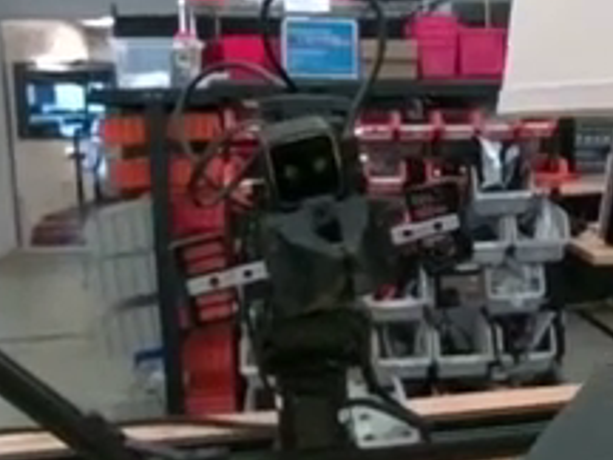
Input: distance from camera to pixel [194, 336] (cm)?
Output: 269.6 cm
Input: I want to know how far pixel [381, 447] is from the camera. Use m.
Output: 0.728 m
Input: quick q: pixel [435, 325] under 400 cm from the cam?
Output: yes
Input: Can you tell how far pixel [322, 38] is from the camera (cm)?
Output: 228.5 cm
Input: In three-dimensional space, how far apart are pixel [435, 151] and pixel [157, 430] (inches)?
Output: 60.9 in
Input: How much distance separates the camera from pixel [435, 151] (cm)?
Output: 227.7 cm
